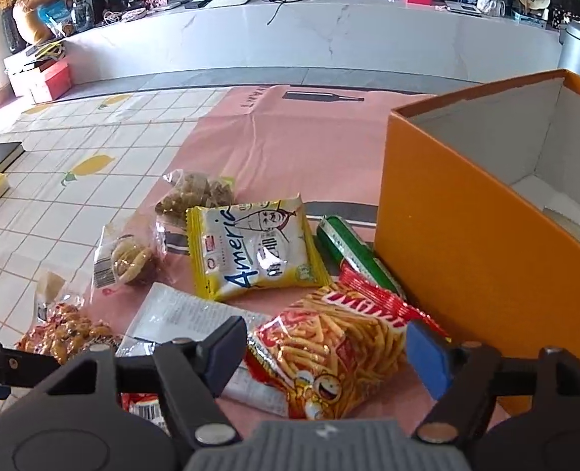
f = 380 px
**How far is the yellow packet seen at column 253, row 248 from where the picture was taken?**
Around 24.8 cm.

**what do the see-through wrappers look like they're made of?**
they look like thin, clear plastic.

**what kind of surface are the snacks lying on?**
they're on a table with a pink strip and a white grid-patterned covering.

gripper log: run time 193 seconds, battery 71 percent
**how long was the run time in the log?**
193 seconds

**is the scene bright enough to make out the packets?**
yes, it's well lit and the packets are easy to see.

